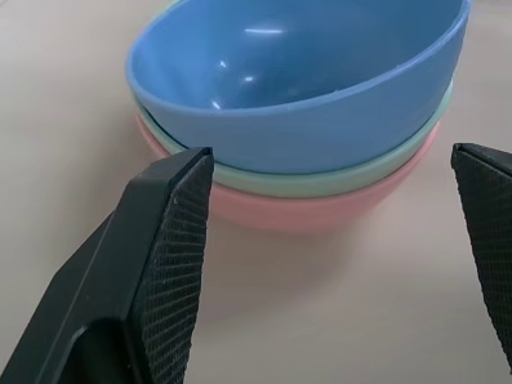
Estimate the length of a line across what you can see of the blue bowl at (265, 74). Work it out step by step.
True size ≈ 11.4 cm
Endpoints: (139, 100), (462, 35)
Apparent size = sqrt((462 - 139)^2 + (100 - 35)^2) = 329 px
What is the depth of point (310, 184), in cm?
16.9
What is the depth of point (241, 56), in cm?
25.2
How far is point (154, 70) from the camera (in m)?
0.213
